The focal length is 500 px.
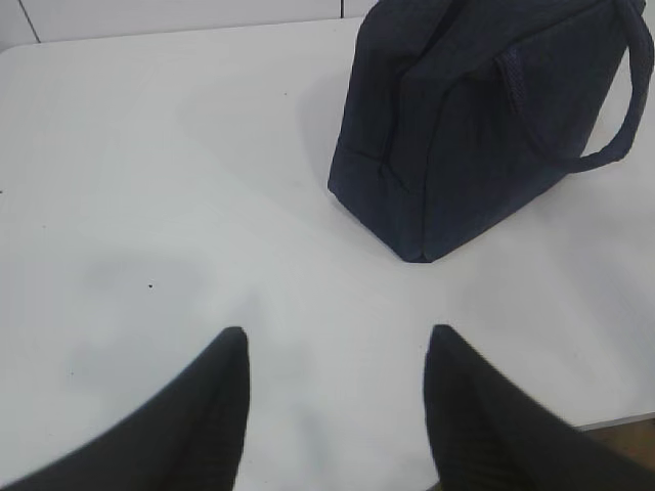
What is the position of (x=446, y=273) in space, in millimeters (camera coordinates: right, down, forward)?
(104, 39, 441)

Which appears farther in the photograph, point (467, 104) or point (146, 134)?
point (146, 134)

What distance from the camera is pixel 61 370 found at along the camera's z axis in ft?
1.266

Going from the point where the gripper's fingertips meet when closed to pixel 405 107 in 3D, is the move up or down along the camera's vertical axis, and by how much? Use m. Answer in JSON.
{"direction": "up", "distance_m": 0.123}

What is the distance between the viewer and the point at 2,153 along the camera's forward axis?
536 mm

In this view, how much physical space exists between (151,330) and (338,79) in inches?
14.76

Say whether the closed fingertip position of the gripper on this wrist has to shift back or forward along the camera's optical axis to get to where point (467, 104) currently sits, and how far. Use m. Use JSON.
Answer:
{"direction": "forward", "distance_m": 0.222}

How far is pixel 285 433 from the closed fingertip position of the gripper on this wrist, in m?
0.263

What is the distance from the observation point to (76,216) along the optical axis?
0.482m

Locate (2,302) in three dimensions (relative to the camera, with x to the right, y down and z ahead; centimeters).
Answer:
(-27.1, 6.1, 42.3)

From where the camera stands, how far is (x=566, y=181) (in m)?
0.510

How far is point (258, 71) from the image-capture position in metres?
0.630

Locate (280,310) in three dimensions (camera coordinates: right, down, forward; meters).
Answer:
(-0.039, 0.068, 0.418)

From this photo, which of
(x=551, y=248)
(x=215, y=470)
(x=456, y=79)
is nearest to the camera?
(x=215, y=470)

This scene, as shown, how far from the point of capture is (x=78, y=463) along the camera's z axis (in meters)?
0.067

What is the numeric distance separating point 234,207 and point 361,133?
0.514ft

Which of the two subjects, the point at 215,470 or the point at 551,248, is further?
the point at 551,248

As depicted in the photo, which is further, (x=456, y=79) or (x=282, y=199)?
(x=282, y=199)

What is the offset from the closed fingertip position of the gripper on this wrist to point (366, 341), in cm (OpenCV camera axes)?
(2.9, 5.4, 28.1)

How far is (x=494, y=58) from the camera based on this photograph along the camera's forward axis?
1.060 ft

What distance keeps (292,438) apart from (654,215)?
15.46 inches

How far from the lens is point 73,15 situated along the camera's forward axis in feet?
2.153

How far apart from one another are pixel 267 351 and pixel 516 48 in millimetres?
279

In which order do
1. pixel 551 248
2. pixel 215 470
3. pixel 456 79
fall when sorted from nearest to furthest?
pixel 215 470 < pixel 456 79 < pixel 551 248

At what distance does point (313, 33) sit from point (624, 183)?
0.424 meters

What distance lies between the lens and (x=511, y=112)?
346 mm

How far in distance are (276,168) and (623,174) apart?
354 millimetres
